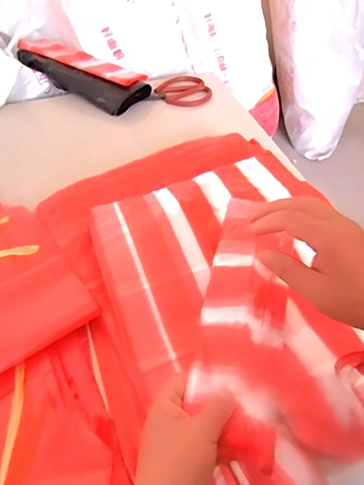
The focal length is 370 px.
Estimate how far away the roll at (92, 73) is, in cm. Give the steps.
Endpoints: (17, 46), (148, 97)
Real span: about 30.9 cm
Span in the image = sqrt((148 - 17)^2 + (97 - 46)^2) = 141 px
Depth = focal length * real span / span in the image = 370 * 30.9 / 141 = 81.1 cm
